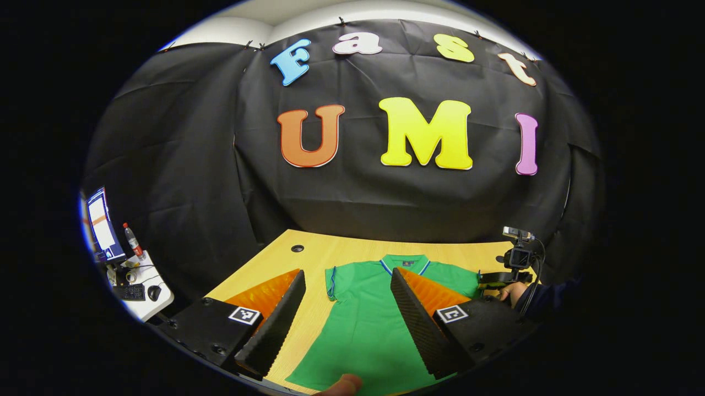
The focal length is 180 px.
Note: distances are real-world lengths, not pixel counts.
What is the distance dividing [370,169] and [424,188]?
21.5 cm

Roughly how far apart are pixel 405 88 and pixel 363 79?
0.579ft

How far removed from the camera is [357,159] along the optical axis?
0.644m

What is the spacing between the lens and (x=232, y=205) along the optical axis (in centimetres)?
71.3

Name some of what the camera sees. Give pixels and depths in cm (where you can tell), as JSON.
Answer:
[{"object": "green polo shirt", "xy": [363, 324], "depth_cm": 31.1}, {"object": "wooden table", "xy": [259, 275], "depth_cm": 46.5}, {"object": "side desk", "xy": [146, 308]}]

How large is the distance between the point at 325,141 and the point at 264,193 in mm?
410

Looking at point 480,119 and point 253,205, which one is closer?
point 480,119

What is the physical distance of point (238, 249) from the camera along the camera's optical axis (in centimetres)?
74.4

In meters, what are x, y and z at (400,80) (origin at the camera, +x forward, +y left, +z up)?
(0.523, -0.193, 0.544)

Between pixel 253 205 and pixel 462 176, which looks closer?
pixel 462 176

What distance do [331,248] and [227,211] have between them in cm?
54.0

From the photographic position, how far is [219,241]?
65.2cm

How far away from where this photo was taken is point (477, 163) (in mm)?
515

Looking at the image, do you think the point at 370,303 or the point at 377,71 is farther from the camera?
the point at 377,71

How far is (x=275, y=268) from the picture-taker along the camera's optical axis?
1.684 ft

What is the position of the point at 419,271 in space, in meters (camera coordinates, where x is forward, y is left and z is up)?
(0.486, -0.215, -0.256)

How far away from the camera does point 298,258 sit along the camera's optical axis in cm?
57.8

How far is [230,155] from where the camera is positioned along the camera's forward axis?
677 millimetres
